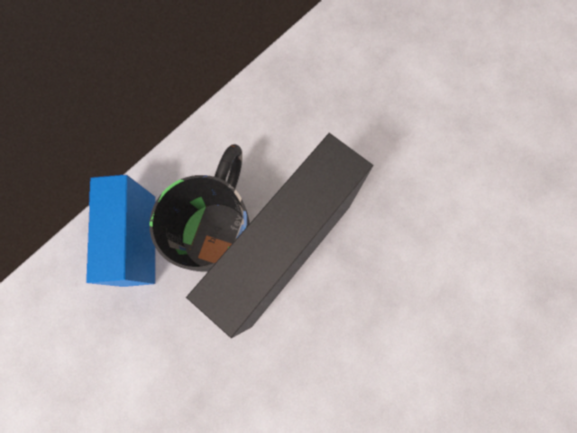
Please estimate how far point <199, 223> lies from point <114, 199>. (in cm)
7.8
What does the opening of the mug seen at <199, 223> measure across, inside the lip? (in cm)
6.9
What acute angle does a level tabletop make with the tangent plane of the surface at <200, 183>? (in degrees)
88
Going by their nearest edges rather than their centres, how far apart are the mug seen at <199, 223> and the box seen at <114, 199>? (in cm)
2.0
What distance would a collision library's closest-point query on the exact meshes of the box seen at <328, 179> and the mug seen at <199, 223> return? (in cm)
0.5
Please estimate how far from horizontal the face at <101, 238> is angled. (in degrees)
0
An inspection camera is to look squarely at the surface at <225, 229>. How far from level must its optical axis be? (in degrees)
90
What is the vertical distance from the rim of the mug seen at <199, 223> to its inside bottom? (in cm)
6.3
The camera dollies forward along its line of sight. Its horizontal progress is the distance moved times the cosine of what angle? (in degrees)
76
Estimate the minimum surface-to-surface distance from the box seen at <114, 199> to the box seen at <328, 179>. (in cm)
6.1
